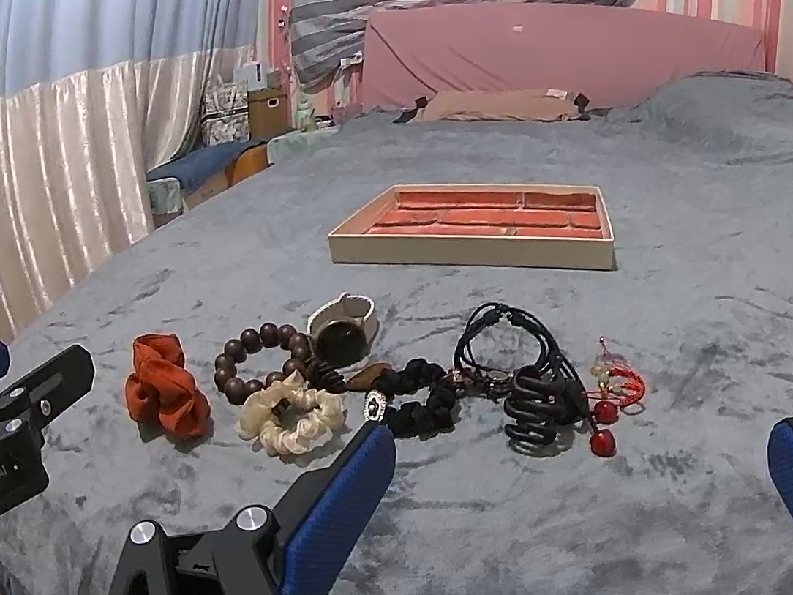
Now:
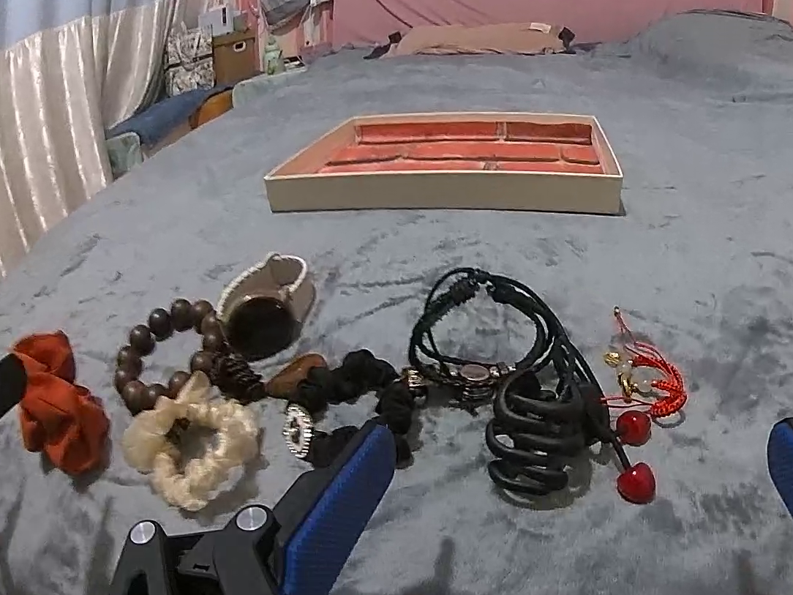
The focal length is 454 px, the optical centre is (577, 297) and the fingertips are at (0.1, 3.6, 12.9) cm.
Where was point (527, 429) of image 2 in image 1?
[531, 398]
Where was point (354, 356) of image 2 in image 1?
[414, 362]
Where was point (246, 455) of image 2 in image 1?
[336, 423]
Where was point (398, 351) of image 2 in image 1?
[445, 361]
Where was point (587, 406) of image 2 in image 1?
[571, 391]
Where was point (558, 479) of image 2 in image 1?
[550, 434]
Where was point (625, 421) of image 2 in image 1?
[599, 407]
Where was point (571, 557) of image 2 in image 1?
[555, 485]
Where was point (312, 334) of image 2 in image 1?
[378, 351]
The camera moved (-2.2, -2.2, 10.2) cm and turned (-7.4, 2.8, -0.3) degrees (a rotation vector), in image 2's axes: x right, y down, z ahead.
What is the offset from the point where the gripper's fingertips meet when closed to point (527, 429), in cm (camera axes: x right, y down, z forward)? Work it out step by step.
Match in image 1: (531, 398)
Lens distortion: small
With the camera's turn undone = (531, 398) rotated by (7.4, -2.8, 0.3) degrees = (509, 338)
Parallax in y = 338 − 429 = -91 px
Pixels from centre = 338 − 297 = 41 px
Depth = (focal length × move down − pixels from centre × move ahead) ÷ parallax = (454 × (-2.2) − 41 × 10.2) ÷ (-91) = (-998.8 − 418.2) ÷ (-91) = -1417 ÷ (-91) = 15.6 cm
Right of the camera ≈ -1.8 cm
Down from the camera ≈ 4.7 cm
Offset = (right, down, depth) − fingertips = (-1.8, 4.7, 15.6) − (0.1, 3.6, 12.9) = (-1.9, 1.1, 2.7) cm
Between the fingers? no
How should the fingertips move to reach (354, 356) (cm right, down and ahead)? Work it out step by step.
Match in image 1: (414, 362)
Lens distortion: significant, but it mostly cancels in the depth
With the camera's turn undone = (414, 362) rotated by (7.4, -2.8, 0.3) degrees = (390, 303)
Parallax in y = 303 − 356 = -53 px
Pixels from centre = 303 − 297 = 6 px
Depth = (focal length × move down − pixels from centre × move ahead) ÷ parallax = (454 × (-2.2) − 6 × 10.2) ÷ (-53) = (-998.8 − 61.2) ÷ (-53) = -1060 ÷ (-53) = 20.0 cm
Right of the camera ≈ -10.8 cm
Down from the camera ≈ 2.8 cm
Offset = (right, down, depth) − fingertips = (-10.8, 2.8, 20.0) − (0.1, 3.6, 12.9) = (-10.9, -0.8, 7.1) cm
Between the fingers? no
